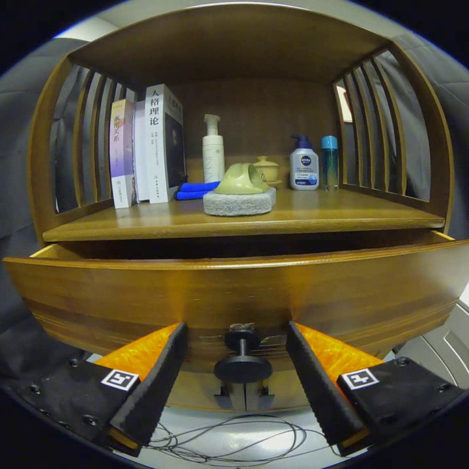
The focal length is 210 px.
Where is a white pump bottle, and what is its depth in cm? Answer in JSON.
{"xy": [213, 141], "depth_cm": 37.1}
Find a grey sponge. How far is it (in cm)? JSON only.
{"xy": [223, 204], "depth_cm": 20.9}
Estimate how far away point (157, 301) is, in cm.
13.4
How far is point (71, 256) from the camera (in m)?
0.226
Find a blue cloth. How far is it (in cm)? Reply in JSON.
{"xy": [187, 187], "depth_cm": 35.1}
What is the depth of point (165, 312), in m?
0.137
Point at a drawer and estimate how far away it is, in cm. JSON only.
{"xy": [367, 285], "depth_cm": 12.9}
